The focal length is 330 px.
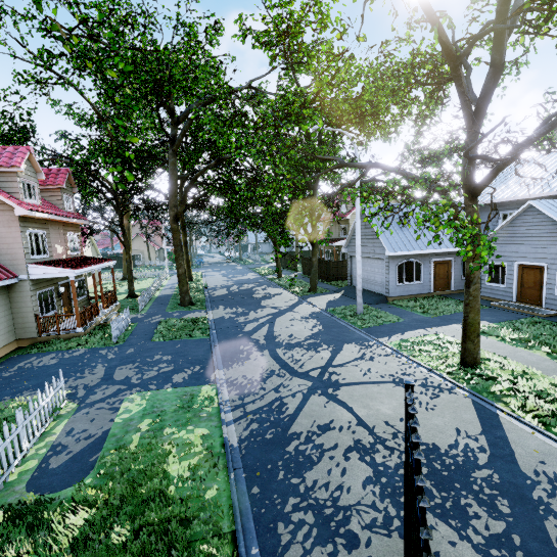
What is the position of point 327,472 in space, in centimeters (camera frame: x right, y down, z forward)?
(99, 394, 656)

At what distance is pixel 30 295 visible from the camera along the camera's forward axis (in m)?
15.4

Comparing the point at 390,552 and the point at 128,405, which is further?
the point at 128,405

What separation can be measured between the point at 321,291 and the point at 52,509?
22.3 meters

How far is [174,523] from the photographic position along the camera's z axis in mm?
5435

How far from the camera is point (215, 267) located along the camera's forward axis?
187 feet

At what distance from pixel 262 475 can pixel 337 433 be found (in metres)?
2.16

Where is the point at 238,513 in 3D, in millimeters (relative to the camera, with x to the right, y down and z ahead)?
(-698, 4111, 5648)

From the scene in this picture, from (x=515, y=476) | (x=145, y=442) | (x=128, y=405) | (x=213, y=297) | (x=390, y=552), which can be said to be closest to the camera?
(x=390, y=552)

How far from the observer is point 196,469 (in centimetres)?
684

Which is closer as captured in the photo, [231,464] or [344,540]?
[344,540]

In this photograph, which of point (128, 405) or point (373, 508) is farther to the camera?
point (128, 405)

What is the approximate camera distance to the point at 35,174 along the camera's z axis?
16.9 m

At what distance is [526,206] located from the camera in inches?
668

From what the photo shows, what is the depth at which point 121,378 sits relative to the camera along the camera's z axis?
11414 millimetres

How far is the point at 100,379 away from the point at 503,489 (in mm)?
11725

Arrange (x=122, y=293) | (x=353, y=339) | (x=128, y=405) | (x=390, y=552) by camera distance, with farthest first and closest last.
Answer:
(x=122, y=293)
(x=353, y=339)
(x=128, y=405)
(x=390, y=552)

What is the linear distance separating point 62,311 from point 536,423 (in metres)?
21.5

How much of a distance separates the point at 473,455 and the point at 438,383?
135 inches

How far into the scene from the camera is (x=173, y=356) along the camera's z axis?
13.5 m

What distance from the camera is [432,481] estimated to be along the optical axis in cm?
617

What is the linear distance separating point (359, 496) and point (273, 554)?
186 cm

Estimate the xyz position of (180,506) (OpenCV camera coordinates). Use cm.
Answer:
(-179, 417, 591)
